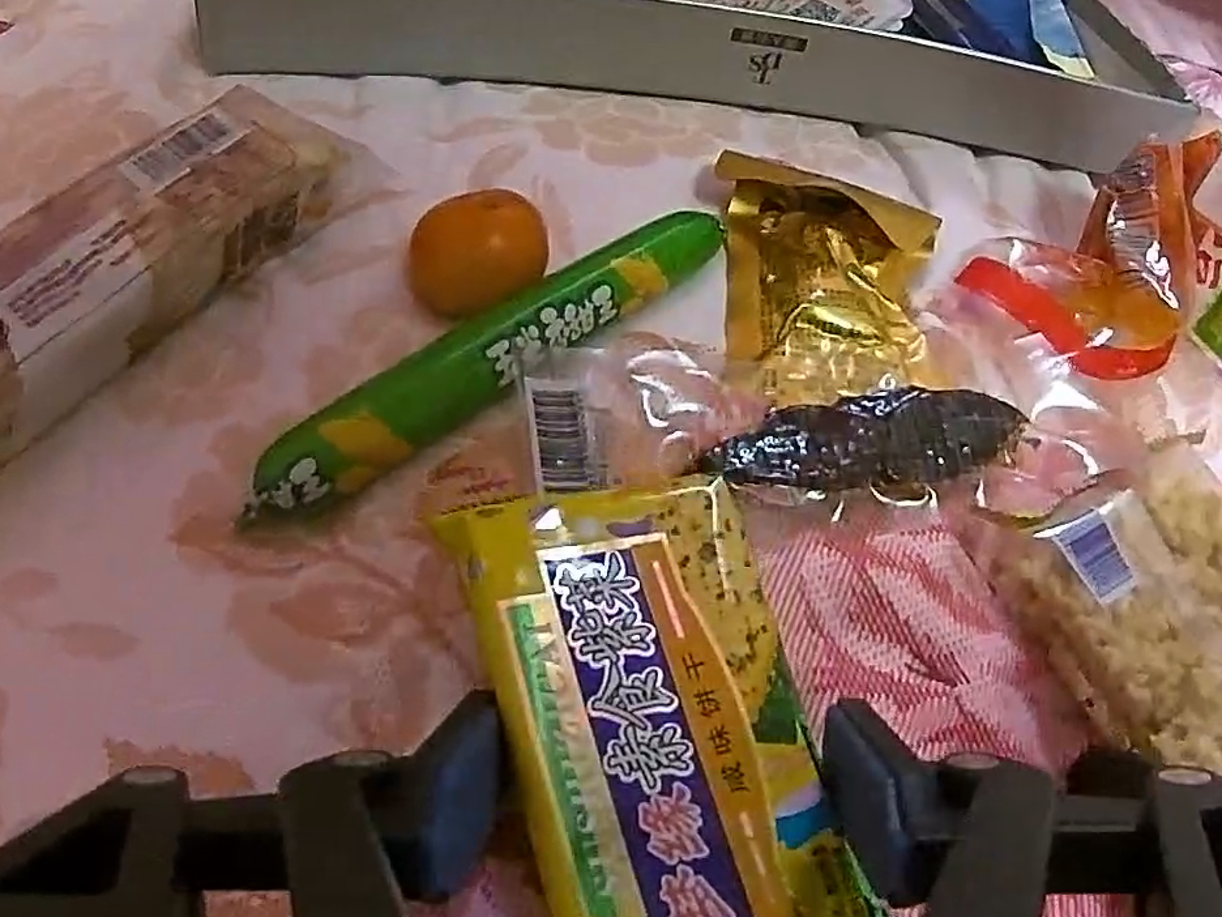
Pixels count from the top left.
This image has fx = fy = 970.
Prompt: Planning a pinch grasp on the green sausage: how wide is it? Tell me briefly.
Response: 2 centimeters, roughly.

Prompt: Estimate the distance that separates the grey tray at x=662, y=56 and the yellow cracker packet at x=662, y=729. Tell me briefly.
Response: Looks like 22 centimeters.

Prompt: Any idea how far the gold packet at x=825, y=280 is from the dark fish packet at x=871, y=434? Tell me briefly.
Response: Somewhere around 5 centimeters.

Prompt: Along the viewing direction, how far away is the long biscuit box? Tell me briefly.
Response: Roughly 17 centimeters.

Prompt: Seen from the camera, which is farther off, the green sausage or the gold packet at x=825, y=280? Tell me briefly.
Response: the gold packet

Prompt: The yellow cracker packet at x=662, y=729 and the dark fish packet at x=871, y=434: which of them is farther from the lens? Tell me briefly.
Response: It's the dark fish packet.

